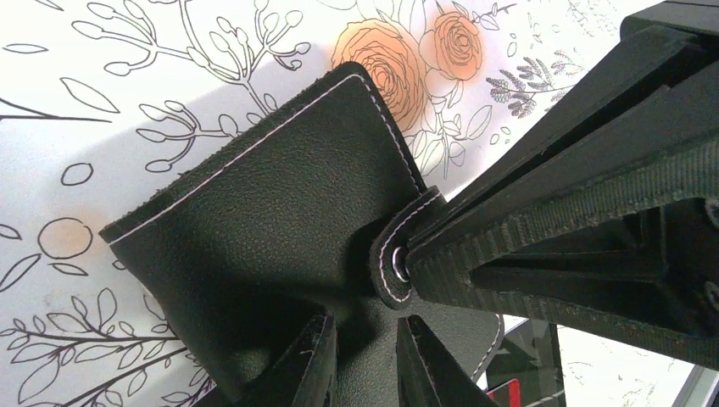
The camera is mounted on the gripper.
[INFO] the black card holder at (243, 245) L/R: Left
